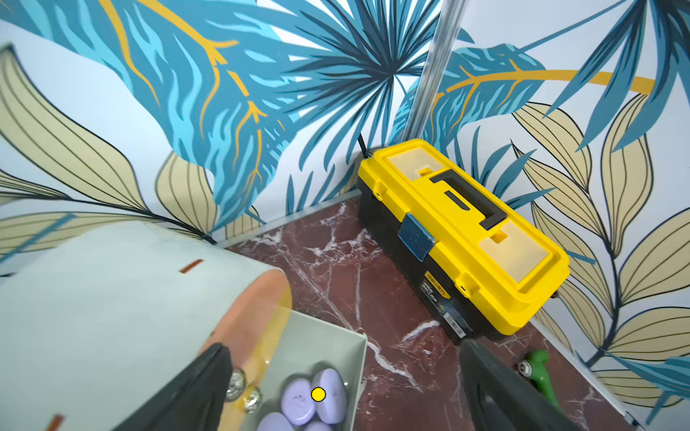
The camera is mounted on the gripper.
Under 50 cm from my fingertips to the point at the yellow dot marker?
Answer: Yes.
